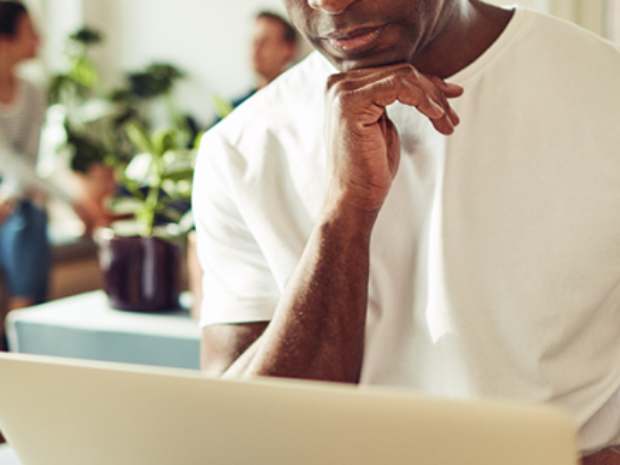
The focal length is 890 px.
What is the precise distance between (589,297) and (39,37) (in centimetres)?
326

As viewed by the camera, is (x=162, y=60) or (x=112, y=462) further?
(x=162, y=60)

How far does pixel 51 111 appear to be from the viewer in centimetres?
436

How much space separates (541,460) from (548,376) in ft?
1.58

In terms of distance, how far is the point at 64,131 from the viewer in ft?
13.8

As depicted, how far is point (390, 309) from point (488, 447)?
1.73 ft

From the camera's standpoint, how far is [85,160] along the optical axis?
4.20 m

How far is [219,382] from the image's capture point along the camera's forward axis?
0.49 m

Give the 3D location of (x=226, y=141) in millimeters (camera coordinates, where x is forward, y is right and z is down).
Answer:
(1058, -102, -110)

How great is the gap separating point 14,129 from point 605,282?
3081mm

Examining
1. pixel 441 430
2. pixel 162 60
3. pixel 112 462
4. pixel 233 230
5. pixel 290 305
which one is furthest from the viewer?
pixel 162 60

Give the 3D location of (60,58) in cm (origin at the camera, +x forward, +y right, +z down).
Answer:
(467, -136, -94)

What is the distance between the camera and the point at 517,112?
3.08 feet

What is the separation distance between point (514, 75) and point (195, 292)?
3.39ft

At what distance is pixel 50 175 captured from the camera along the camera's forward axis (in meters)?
4.55

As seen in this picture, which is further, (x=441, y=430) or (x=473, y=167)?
(x=473, y=167)

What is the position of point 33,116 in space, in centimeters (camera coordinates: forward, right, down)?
(368, -118, -49)

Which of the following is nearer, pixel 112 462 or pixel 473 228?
pixel 112 462

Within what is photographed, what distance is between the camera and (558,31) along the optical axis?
0.97 meters

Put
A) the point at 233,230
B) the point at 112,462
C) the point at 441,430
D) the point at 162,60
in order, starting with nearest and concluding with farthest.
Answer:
the point at 441,430 < the point at 112,462 < the point at 233,230 < the point at 162,60

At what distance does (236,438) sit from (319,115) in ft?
1.86

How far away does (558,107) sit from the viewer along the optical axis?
0.93 metres

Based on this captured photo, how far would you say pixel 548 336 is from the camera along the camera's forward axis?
90 centimetres
